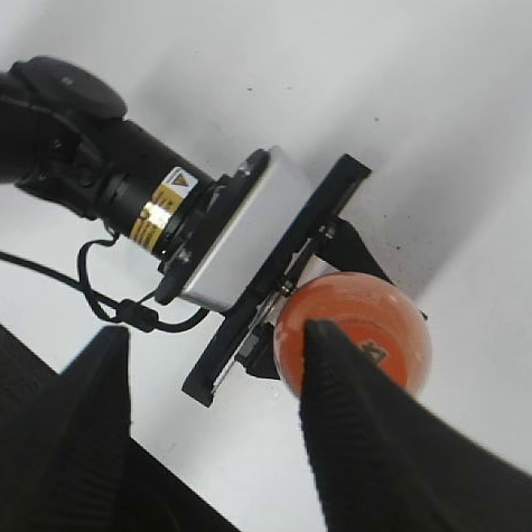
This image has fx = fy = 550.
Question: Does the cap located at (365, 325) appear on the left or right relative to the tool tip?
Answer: right

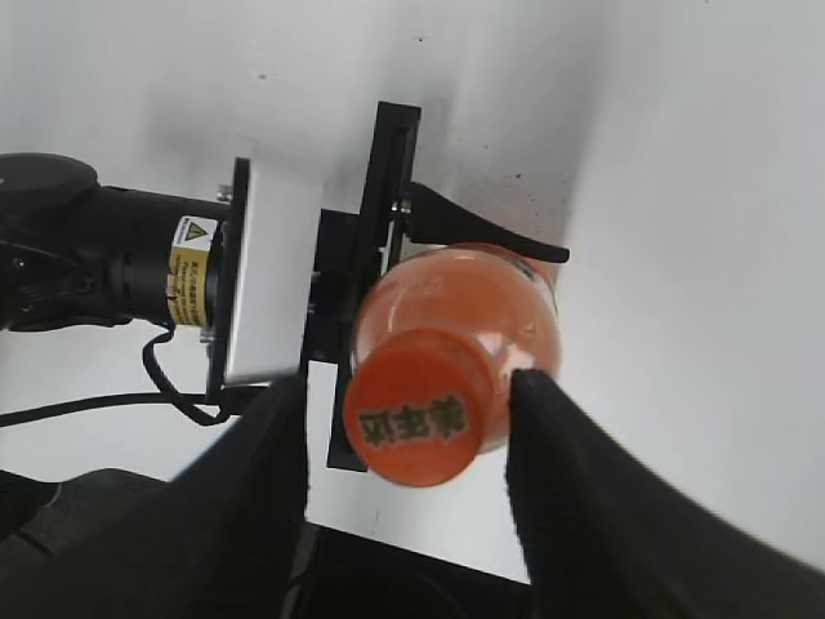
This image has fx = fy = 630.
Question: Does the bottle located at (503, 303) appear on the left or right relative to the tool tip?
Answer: right

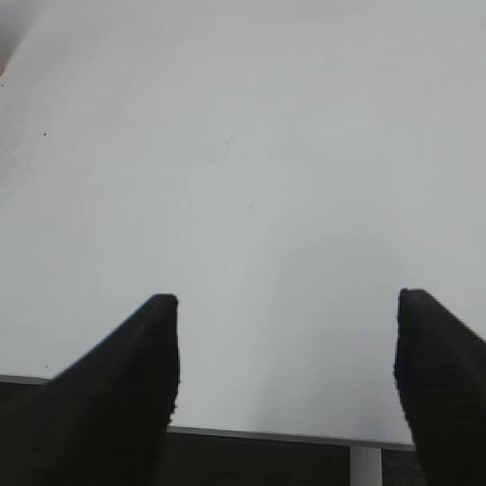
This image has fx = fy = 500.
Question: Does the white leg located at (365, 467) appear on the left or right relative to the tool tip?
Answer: right

